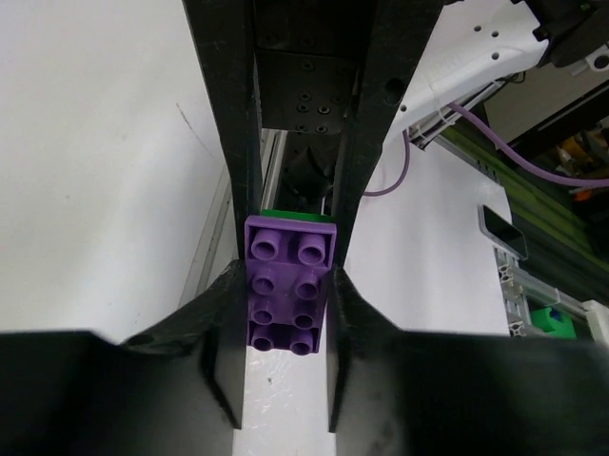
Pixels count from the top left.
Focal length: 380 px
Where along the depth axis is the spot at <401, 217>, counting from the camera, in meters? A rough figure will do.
Around 0.65 meters.

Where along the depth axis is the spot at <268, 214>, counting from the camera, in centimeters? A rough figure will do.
The camera is 15 centimeters from the spot at <268, 214>.

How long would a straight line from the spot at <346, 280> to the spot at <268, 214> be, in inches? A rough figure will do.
They're about 2 inches apart.

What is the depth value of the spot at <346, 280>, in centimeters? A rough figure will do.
12 centimeters or so.

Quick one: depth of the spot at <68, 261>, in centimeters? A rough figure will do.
Maybe 34 centimeters.

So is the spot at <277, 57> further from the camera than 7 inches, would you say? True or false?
False

